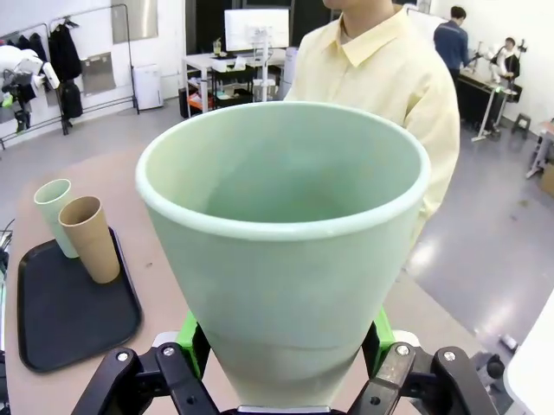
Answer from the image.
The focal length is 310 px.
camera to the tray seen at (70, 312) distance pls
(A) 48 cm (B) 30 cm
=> (A)
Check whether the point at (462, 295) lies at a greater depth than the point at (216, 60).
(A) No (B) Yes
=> (A)
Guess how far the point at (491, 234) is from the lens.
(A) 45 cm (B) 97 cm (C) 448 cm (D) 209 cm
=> (D)
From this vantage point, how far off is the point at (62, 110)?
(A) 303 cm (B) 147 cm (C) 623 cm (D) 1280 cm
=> (A)
